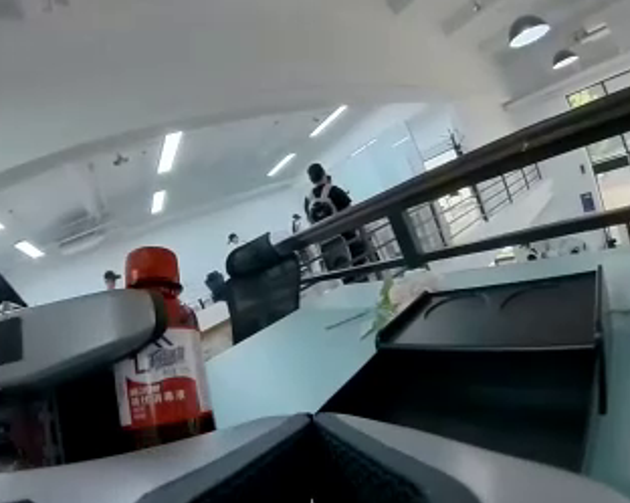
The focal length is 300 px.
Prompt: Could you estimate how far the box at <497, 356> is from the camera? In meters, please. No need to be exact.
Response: Its depth is about 0.24 m.

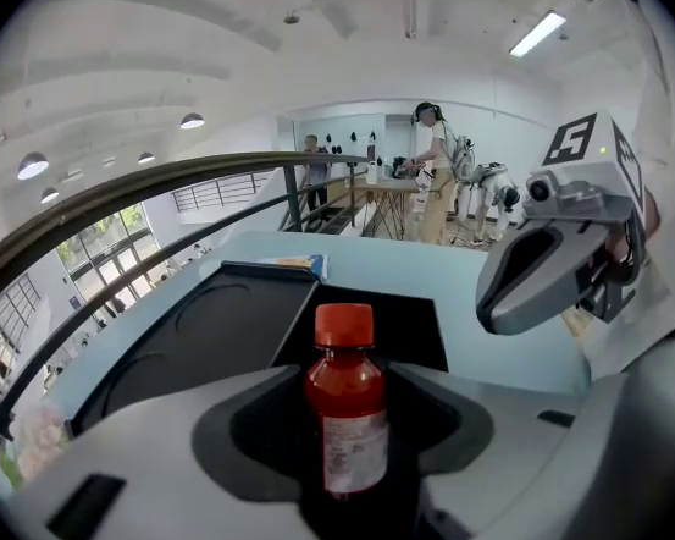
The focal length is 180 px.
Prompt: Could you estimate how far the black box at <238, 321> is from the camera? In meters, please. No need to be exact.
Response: Its depth is about 0.14 m.

